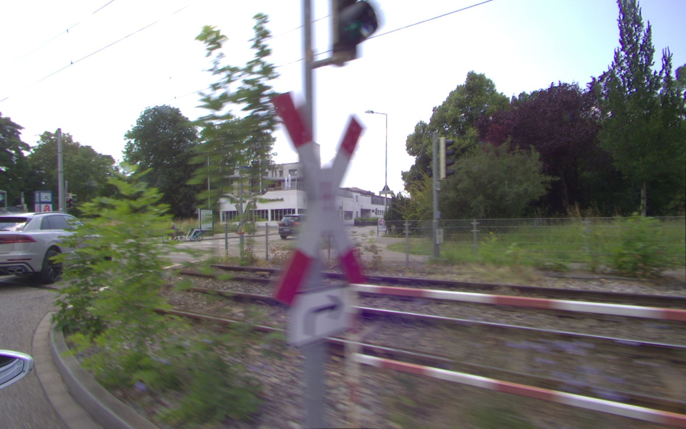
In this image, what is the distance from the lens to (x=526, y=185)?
13.3 m

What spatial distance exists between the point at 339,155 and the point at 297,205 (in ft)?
146

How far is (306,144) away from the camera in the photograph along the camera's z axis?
2.05 metres

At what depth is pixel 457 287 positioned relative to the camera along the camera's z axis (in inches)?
302

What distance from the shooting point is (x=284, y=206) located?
46875 mm

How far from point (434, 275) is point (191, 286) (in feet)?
19.1

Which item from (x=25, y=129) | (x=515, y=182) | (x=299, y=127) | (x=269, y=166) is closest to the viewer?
(x=299, y=127)

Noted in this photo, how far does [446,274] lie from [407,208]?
47.9 feet

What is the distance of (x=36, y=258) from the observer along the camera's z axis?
780cm

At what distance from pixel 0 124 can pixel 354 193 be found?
62.0 m

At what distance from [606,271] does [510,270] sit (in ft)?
6.67

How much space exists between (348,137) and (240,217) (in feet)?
4.02

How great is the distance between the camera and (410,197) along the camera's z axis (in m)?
23.6

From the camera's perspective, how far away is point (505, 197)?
51.3ft

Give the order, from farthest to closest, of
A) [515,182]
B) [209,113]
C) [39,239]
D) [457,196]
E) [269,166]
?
[457,196], [515,182], [39,239], [269,166], [209,113]

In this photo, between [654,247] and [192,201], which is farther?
[192,201]

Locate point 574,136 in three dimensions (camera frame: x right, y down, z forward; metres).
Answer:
(11.77, -4.14, 17.88)

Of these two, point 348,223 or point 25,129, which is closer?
point 348,223

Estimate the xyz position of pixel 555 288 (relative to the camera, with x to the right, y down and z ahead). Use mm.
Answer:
(4552, 1391, 7532)

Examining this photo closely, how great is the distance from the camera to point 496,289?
7236 mm

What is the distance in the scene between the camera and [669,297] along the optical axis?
6592 mm

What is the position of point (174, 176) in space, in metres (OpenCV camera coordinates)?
(-24.36, -6.21, 50.64)

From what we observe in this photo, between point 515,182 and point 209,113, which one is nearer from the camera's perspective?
point 209,113
